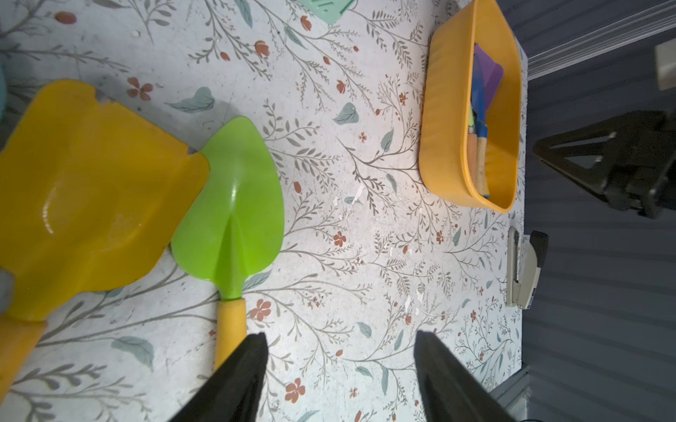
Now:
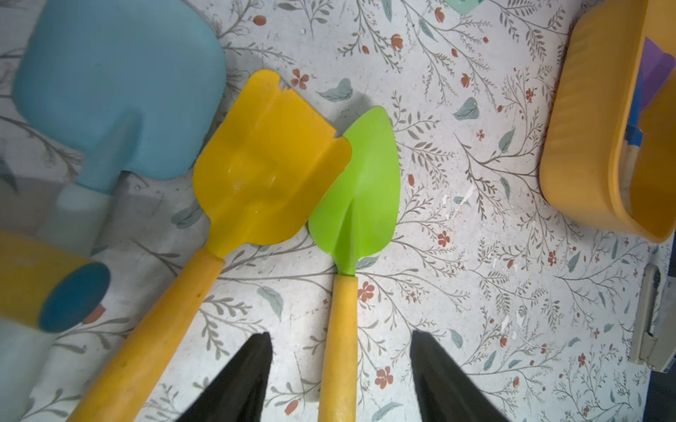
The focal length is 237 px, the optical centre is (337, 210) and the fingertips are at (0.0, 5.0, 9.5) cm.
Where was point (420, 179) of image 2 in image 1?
[307, 185]
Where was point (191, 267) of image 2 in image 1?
out of view
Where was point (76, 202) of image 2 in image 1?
out of view
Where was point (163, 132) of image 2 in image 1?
out of view
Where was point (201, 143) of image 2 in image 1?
out of view
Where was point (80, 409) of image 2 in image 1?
out of view
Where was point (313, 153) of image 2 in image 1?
[165, 173]
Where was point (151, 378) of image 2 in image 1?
out of view
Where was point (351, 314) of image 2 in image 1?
[238, 340]
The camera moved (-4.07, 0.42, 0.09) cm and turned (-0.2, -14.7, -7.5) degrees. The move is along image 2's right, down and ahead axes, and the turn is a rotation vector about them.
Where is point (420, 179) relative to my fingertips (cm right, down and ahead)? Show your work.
Match in image 1: (307, 185)
Lens distortion: small
Corrected for the turn = (307, 185) rotated by (0.2, 14.7, 7.5) degrees = (372, 184)
Parallax in x = 372 - 420 = -48 px
Pixels from centre = 372 - 337 = 35 px
Depth = (focal length * move right - pixels from centre * move ahead) / parallax = (237 * (-4.07) - 35 * 0.09) / (-48) = (-964.59 - 3.15) / (-48) = -967.74 / (-48) = 20.2 cm
Right of the camera = (x - centre x) * depth / focal length = (420 - 337) * 20.2 / 237 = 7.1 cm
Down from the camera = (y - centre y) * depth / focal length = (179 - 210) * 20.2 / 237 = -2.6 cm
From the fingertips = (right, down, depth) - fingertips = (7.1, -2.6, 20.2) - (0.0, 5.0, 9.5) = (7.1, -7.6, 10.7) cm
Would closing now pinch that exact spot? no
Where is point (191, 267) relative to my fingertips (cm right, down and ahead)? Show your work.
Match in image 1: out of view, so can't triangulate
Depth ~ 12.6 cm
Right of the camera ~ -7.7 cm
Down from the camera ~ 2.8 cm
From the fingertips = (right, down, depth) - fingertips = (-7.7, 2.8, 12.6) - (0.0, 5.0, 9.5) = (-7.7, -2.2, 3.1) cm
Would closing now pinch that exact spot? no
